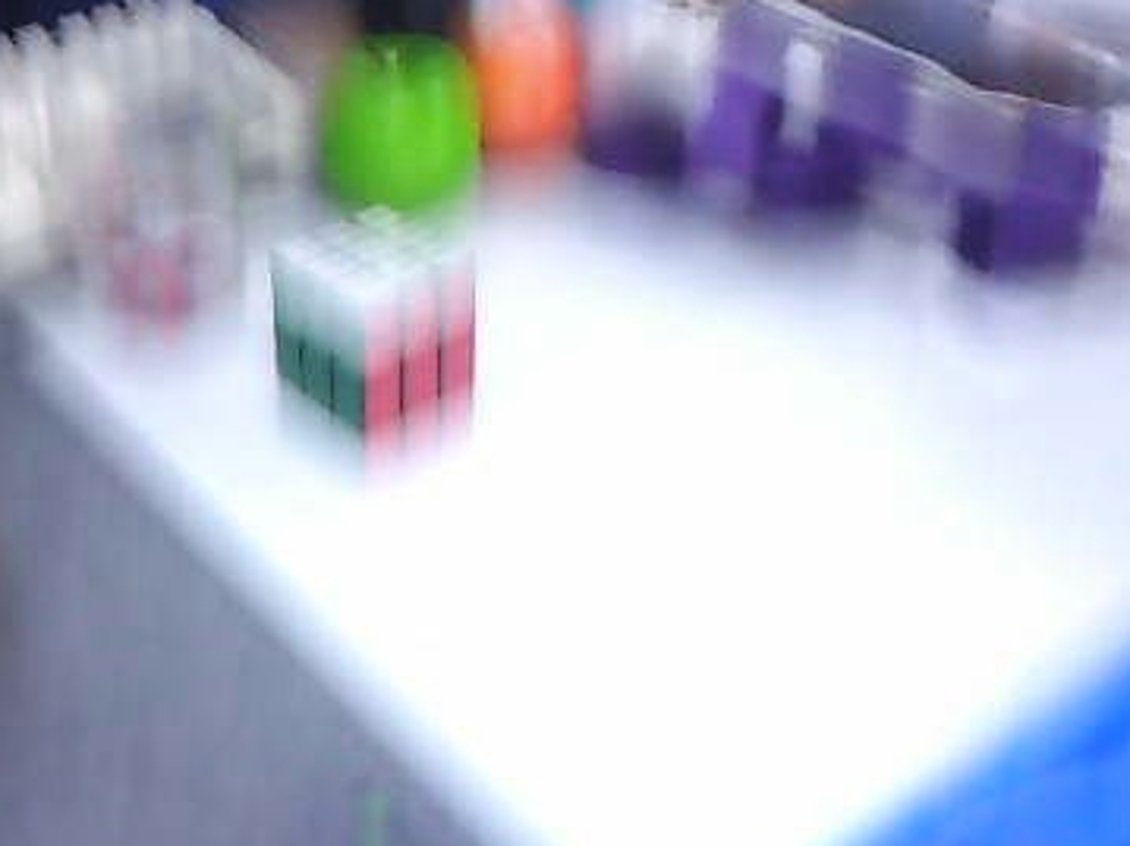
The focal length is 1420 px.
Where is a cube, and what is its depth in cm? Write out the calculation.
Pixel: (372, 300)
Endpoints: (372, 224), (372, 445)
Size in the image = 445 − 224 = 221 px
Real size ≈ 8.7 cm
Distance from the camera = focal length × real size / size in the image = 1420 × 8.7 / 221 = 55.9 cm
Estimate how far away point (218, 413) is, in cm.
56.2
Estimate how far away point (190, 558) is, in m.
0.46
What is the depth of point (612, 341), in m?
0.59
